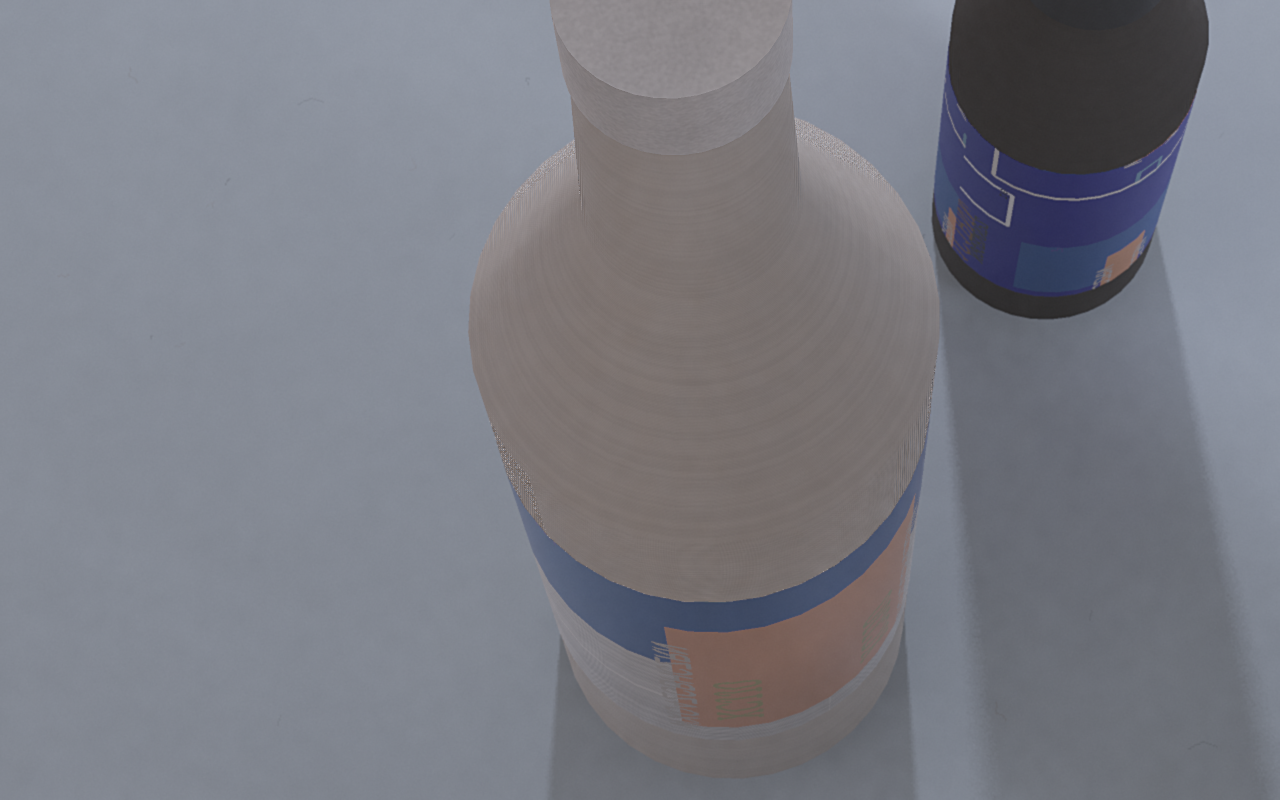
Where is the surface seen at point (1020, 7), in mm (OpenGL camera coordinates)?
(73, 75, -546)

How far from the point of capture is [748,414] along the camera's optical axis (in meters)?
0.425

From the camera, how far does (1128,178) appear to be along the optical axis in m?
0.581

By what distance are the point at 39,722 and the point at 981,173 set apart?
0.241 metres

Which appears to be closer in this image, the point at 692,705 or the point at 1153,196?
the point at 692,705

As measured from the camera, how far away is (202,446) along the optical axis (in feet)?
2.146

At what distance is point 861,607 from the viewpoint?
524mm

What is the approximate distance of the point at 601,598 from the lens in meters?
0.500

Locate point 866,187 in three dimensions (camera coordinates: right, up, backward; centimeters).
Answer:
(3.5, 3.3, -44.3)

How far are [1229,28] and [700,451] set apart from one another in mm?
292

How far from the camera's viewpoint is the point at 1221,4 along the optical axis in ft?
2.217

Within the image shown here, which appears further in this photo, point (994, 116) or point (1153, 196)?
point (1153, 196)

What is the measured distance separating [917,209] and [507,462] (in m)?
0.217

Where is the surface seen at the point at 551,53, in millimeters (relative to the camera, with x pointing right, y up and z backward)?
(-21, 83, -681)

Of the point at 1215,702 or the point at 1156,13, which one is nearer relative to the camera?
the point at 1156,13

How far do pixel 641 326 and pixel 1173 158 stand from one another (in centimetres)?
21.9

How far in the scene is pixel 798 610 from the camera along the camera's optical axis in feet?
1.629

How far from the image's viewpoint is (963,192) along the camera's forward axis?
0.611 meters

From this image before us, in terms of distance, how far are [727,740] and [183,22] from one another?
23.1 cm

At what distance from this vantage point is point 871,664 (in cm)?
58.1

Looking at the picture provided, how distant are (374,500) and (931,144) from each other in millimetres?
154
